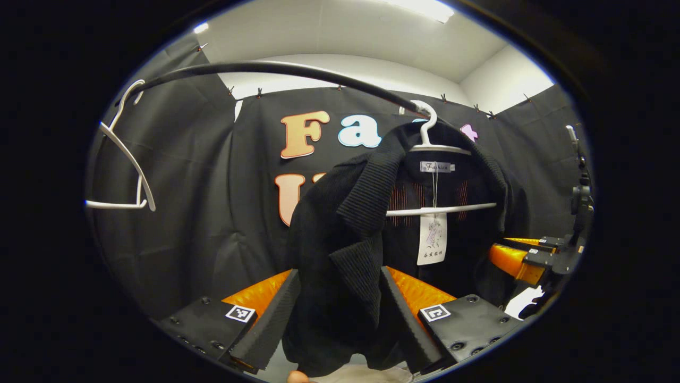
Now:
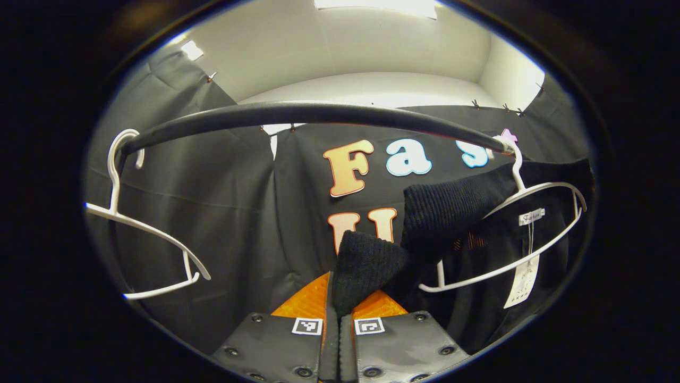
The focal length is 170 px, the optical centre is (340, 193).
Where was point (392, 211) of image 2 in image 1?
hidden
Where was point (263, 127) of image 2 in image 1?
[232, 91]
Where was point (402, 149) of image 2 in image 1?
[357, 123]
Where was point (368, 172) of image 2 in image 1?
[319, 139]
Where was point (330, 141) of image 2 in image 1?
[290, 109]
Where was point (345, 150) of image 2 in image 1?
[302, 118]
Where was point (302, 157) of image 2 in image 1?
[261, 121]
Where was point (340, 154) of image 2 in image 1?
[297, 121]
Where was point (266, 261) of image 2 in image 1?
[213, 218]
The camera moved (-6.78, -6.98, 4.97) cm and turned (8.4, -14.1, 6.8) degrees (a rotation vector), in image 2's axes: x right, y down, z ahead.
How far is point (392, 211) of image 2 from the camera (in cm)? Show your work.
Same point in image 1: hidden, so can't triangulate
Depth by eye ~ 76.5 cm
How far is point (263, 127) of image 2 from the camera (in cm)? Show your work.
Same point in image 1: (232, 91)
Lens distortion: too large to triangulate
Depth by eye ~ 103.4 cm
